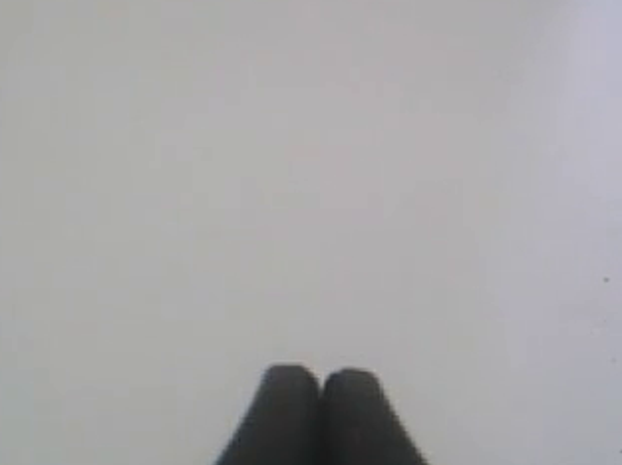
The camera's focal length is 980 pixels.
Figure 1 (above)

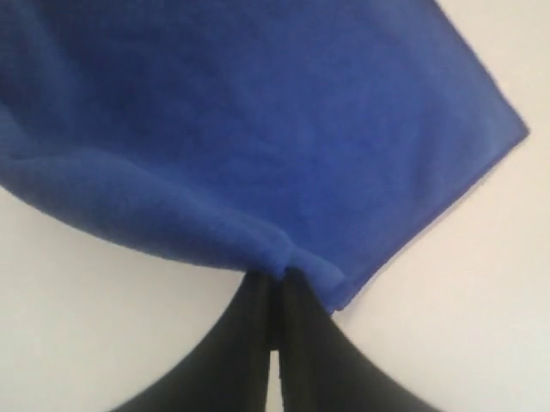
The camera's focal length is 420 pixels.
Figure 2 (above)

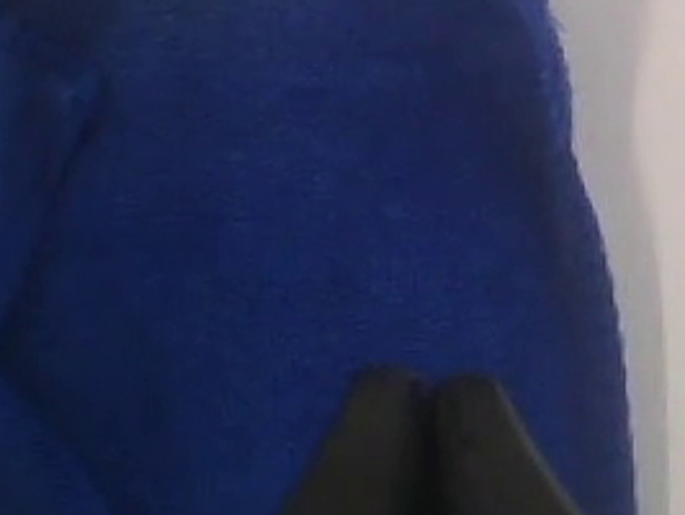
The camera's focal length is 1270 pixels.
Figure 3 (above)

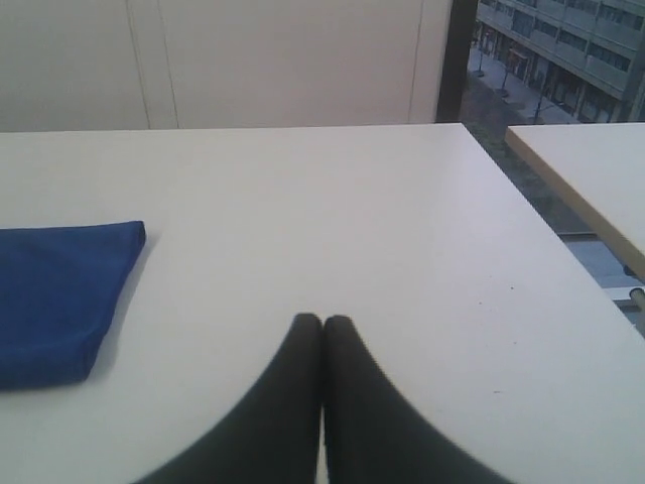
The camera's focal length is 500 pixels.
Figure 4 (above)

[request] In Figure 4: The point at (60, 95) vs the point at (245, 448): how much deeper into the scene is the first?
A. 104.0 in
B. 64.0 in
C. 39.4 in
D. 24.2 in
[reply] C
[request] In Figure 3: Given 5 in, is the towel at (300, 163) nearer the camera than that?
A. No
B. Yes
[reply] A
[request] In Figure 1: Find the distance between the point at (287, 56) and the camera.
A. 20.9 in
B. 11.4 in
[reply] A
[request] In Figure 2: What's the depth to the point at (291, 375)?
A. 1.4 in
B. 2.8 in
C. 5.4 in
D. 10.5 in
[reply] B
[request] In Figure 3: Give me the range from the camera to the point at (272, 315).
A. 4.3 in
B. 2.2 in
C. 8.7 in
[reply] C
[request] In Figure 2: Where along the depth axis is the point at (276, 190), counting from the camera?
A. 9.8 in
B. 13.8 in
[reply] A
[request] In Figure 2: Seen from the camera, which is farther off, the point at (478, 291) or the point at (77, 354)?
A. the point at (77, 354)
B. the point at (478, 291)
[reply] B
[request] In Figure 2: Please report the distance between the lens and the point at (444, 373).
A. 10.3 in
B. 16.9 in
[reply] A
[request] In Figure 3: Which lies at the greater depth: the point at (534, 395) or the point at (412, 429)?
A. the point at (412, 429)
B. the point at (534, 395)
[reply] B
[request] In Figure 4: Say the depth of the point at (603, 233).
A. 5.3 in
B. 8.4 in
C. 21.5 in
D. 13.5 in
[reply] C
